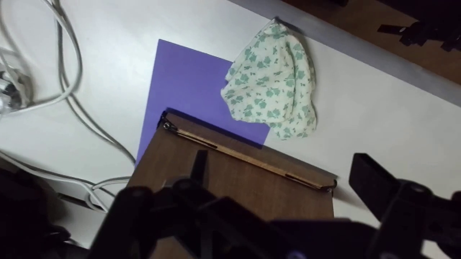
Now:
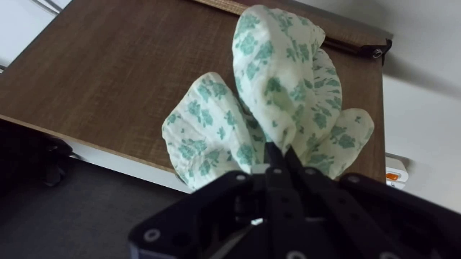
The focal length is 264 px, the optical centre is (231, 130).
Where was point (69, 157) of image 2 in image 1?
[64, 242]
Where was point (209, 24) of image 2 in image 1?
[231, 169]
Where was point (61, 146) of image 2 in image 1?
[62, 232]
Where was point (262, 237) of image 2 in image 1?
on the gripper
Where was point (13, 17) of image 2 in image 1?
[65, 136]
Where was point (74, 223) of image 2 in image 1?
out of view
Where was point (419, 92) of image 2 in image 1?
[353, 209]
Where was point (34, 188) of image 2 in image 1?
out of view
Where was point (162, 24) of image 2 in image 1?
hidden
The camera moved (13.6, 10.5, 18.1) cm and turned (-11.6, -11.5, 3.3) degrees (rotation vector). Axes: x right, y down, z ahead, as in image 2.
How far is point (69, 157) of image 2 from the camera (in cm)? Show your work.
In image 1: (64, 242)
Lens distortion: small
With the camera's turn undone = (64, 242) rotated by (11.6, 11.5, -3.3) degrees = (142, 182)
Disparity in x = 142 - 69 = 73 px
Pixels from centre = 142 - 231 = -89 px
Depth = (focal length * move right - pixels from centre * move ahead) / disparity = (264 * 13.6 - (-89) * 18.1) / 73 = (3590.4 - (-1610.9)) / 73 = 5201.3 / 73 = 71.3 cm
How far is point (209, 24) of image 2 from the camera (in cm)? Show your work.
In image 1: (231, 169)
Lens distortion: small
With the camera's turn undone = (231, 169) rotated by (11.6, 11.5, -3.3) degrees = (285, 114)
Disparity in y = 114 - 24 = 90 px
Pixels from centre = 114 - 130 = -16 px
Depth = (focal length * move down - pixels from centre * move ahead) / disparity = (264 * 10.5 - (-16) * 18.1) / 90 = (2772 - (-289.6)) / 90 = 3061.6 / 90 = 34.0 cm
